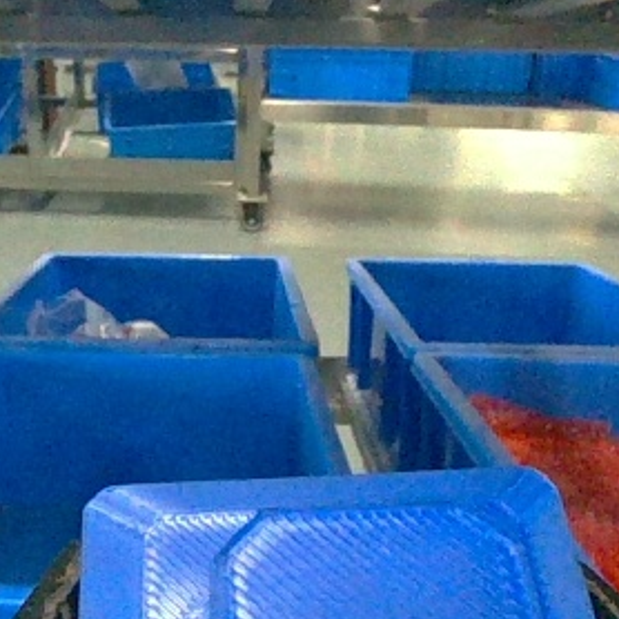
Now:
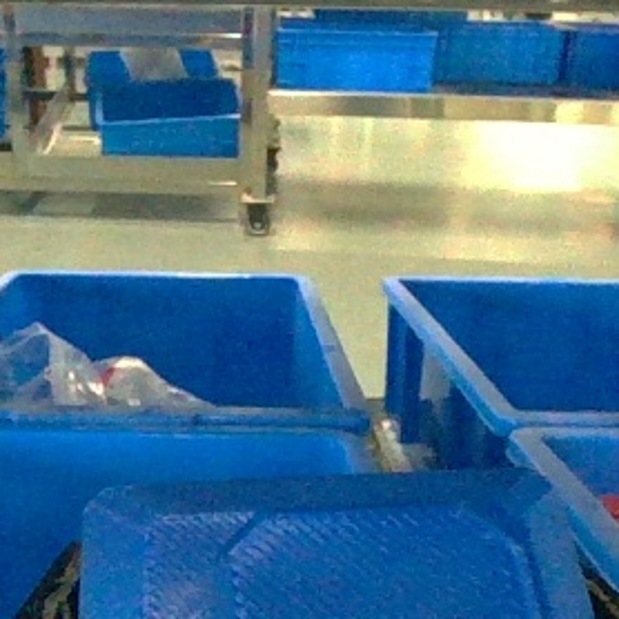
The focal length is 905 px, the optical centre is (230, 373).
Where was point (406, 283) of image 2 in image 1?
[364, 264]
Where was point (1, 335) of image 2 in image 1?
[44, 301]
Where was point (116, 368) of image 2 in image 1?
[134, 328]
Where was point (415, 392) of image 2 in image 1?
[367, 349]
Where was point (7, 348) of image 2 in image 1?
[50, 310]
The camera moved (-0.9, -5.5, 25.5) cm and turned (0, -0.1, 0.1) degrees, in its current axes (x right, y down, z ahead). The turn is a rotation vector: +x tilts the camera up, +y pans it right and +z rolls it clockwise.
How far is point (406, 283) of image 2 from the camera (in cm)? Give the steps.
Match in image 1: (364, 264)
Lens distortion: small
Corrected for the turn = (364, 264) rotated by (0, 0.1, -0.1) degrees = (365, 264)
Shift in x = 365 - 406 = -41 px
Pixels from centre = 365 - 230 = 135 px
Depth = (focal length * move right - pixels from centre * move ahead) / shift = (905 * (-0.9) - 135 * 25.5) / (-41) = (-814.5 - 3442.5) / (-41) = -4257 / (-41) = 103.8 cm
